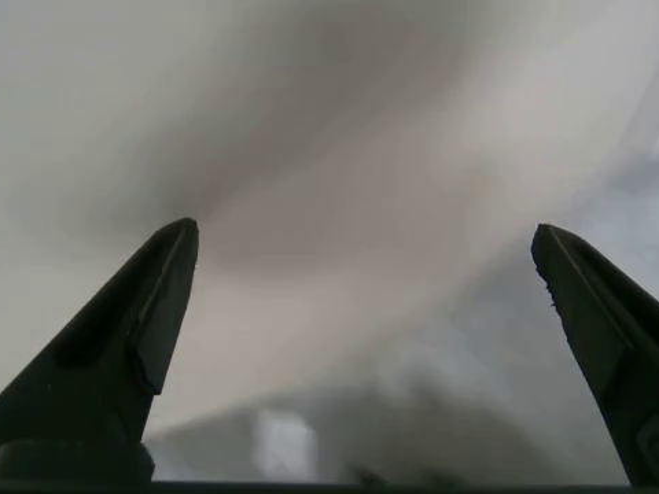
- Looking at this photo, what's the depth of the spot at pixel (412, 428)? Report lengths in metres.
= 0.706
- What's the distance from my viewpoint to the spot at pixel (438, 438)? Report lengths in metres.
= 0.685
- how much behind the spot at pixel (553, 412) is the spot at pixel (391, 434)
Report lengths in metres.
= 0.107
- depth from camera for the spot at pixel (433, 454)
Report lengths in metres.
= 0.686
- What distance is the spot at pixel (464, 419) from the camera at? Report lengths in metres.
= 0.668
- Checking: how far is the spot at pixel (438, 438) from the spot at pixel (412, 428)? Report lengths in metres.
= 0.042
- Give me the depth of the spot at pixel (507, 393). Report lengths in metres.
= 0.644
